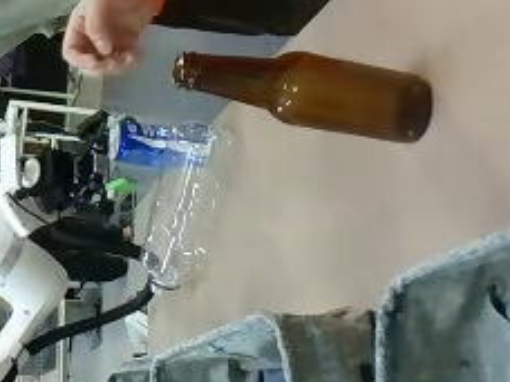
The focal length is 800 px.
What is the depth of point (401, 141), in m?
0.59
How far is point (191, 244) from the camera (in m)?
1.08
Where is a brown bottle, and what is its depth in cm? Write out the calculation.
Location: (307, 88)
Opposite edges: (296, 123), (309, 55)
Size in pixels = √((309 − 296)² + (123 − 55)²) = 69 px
Real size ≈ 5.0 cm
Depth = focal length × real size ÷ size in pixels = 800 × 5.0 ÷ 69 = 58.0 cm
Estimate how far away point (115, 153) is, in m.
1.00
